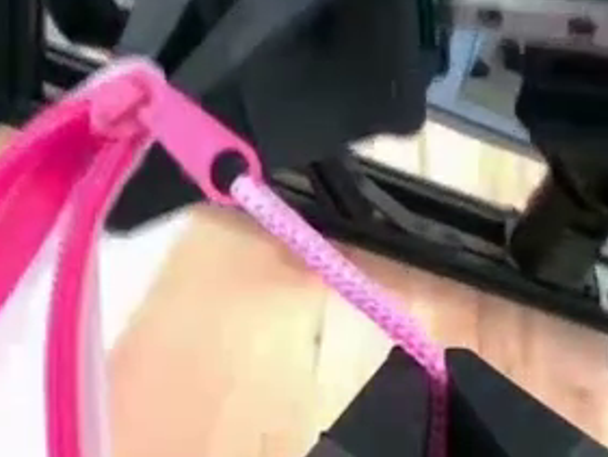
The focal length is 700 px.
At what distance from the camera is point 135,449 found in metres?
0.319

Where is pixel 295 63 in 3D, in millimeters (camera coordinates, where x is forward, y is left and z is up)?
(156, 1, 36)

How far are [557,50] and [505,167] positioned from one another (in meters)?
0.426

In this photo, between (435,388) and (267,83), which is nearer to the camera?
(435,388)

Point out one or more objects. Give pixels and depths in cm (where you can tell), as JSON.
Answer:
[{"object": "pink zip pull cord", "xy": [329, 273]}, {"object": "zip slider", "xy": [202, 154], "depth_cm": 11.1}]

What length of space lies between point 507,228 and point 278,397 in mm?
211

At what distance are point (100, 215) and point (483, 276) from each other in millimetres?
368

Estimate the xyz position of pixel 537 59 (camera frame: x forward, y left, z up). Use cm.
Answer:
(17.0, -5.8, 4.1)

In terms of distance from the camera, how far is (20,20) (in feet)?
1.366

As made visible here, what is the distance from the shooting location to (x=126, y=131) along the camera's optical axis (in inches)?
4.77

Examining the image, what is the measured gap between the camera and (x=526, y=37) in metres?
0.160

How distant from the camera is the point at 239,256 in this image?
425 millimetres

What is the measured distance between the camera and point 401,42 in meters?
0.159

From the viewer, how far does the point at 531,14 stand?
0.154 m

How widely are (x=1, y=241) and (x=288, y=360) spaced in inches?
10.61

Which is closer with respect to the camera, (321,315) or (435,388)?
(435,388)

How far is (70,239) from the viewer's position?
115 mm

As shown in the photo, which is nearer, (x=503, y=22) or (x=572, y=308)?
(x=503, y=22)
